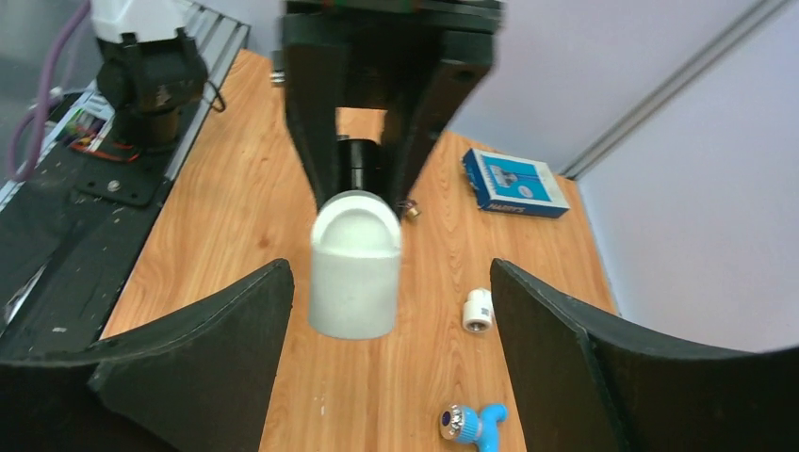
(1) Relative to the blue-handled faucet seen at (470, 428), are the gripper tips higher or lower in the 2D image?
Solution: higher
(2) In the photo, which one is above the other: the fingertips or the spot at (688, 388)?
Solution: the fingertips
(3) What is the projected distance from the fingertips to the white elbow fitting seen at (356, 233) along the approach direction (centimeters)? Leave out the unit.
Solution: 0.9
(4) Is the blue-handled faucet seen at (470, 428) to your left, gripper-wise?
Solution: no
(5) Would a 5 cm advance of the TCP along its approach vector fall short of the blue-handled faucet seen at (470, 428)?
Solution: no
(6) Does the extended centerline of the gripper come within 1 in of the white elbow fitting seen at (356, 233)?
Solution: yes
